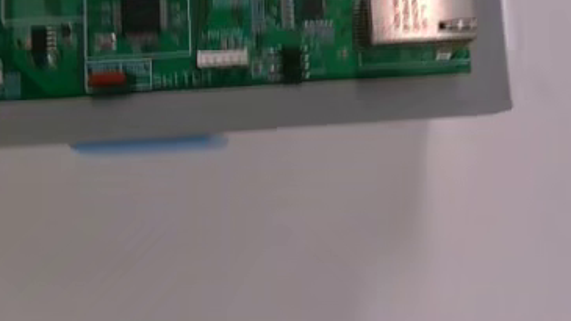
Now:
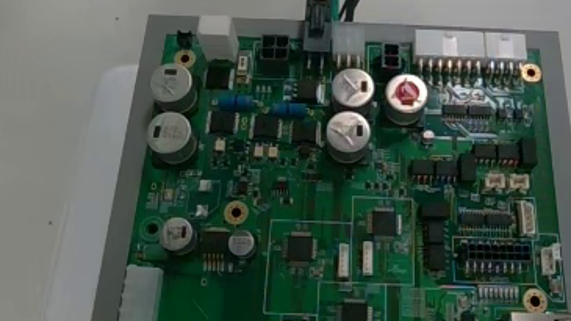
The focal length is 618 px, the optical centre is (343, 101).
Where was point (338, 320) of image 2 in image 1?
[117, 22]
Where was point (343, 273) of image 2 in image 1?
out of view
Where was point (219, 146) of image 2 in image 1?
out of view
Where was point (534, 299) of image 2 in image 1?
out of view
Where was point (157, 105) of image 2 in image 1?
out of view
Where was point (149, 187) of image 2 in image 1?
out of view
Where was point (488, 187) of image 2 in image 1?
out of view
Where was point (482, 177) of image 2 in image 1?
out of view
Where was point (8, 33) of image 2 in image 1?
out of view
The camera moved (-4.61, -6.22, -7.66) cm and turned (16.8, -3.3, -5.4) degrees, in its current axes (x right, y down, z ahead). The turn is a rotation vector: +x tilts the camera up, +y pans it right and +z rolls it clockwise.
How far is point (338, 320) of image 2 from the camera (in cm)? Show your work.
In image 1: (117, 22)
Lens distortion: small
With the camera's turn undone = (117, 22) rotated by (-16.8, 3.3, 5.4) degrees = (156, 185)
Parallax in x = 156 - 338 = -182 px
Pixels from centre = 156 - 343 = -187 px
Depth = (focal length · move right - pixels from centre · move ahead) / parallax = (618 · (-4.61) - (-187) · (-7.66)) / (-182) = (-2848.98 - 1432.42) / (-182) = -4281.4 / (-182) = 23.5 cm
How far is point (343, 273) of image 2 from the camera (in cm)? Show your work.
In image 1: out of view, so can't triangulate
Depth by eye ≈ 24.0 cm
